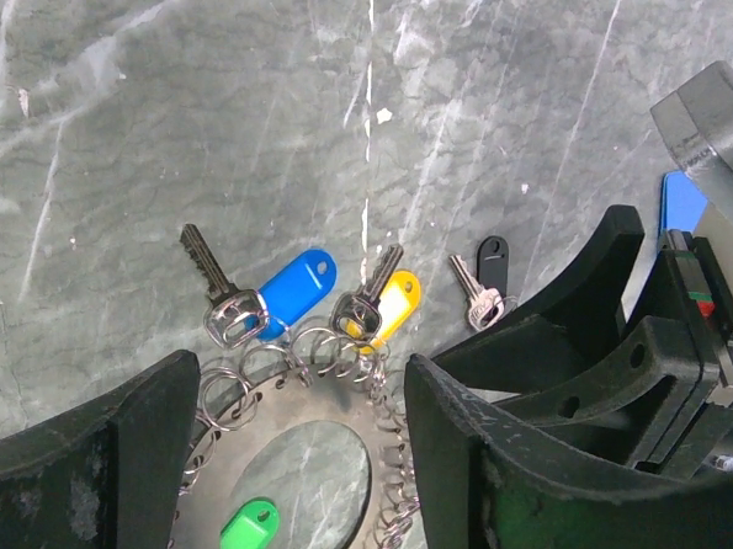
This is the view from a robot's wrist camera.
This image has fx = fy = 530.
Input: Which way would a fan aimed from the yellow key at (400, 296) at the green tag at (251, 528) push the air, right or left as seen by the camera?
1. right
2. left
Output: 2.
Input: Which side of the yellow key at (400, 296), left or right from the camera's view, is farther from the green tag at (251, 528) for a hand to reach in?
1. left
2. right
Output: 2.
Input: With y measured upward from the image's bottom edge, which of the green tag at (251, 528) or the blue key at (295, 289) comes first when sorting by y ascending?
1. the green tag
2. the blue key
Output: 1.
